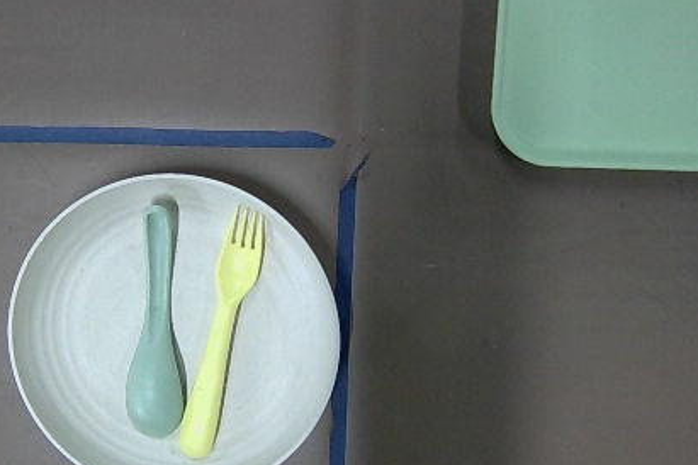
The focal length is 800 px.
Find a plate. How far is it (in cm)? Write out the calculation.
Location: (67, 345)
Endpoints: (7, 336), (338, 336)
Apparent size = 338 - 7 = 331 px
Physical size ≈ 20.3 cm
Distance = focal length · physical size / apparent size = 800 · 20.3 / 331 = 49.1 cm
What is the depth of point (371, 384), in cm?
49.3
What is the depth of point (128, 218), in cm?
48.4
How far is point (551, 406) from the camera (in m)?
0.486
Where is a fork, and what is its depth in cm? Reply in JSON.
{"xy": [219, 338], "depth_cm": 48.5}
